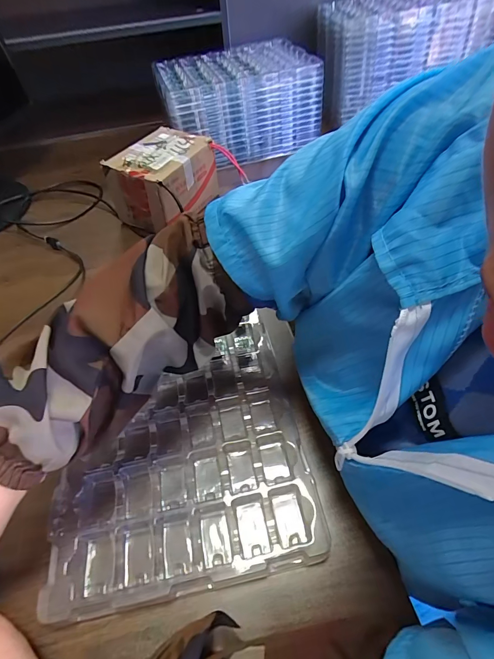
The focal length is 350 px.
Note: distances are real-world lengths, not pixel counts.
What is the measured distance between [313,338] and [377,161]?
0.477 feet

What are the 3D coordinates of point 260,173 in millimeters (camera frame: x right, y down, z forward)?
(27, -304, 686)

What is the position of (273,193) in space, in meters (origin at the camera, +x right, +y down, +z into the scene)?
(0.018, -0.092, 0.239)

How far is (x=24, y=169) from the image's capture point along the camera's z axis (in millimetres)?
672

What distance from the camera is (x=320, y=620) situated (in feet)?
0.79

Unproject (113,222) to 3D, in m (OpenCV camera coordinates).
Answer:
(-0.218, -0.174, 0.575)

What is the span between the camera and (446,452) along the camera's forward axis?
0.572 feet

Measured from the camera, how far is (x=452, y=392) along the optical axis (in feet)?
0.65

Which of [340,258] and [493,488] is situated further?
[340,258]

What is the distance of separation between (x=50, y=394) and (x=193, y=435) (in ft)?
0.48

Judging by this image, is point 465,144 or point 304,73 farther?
point 304,73

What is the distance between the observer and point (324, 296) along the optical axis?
0.843 ft

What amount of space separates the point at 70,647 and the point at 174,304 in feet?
0.81

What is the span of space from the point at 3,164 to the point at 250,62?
0.48m

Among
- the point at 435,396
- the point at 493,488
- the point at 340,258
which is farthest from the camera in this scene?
the point at 340,258

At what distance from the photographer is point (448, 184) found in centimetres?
16.5

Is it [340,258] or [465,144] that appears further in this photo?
[340,258]

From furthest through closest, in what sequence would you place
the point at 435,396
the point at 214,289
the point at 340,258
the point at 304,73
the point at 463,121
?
the point at 304,73, the point at 214,289, the point at 340,258, the point at 435,396, the point at 463,121

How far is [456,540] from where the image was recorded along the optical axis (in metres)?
0.18

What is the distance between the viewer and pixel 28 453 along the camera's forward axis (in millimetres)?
213

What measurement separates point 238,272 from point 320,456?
17.9 centimetres

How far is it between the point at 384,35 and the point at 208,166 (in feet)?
1.24

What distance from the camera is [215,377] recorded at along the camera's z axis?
0.37 meters
